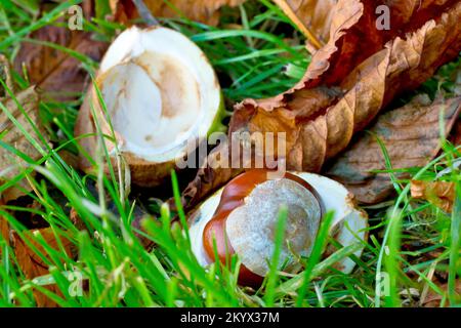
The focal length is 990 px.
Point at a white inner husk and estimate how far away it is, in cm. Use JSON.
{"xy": [331, 201], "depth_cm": 29.5}
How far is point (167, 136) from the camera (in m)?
0.338
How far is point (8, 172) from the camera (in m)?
0.311
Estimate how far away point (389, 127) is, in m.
0.316
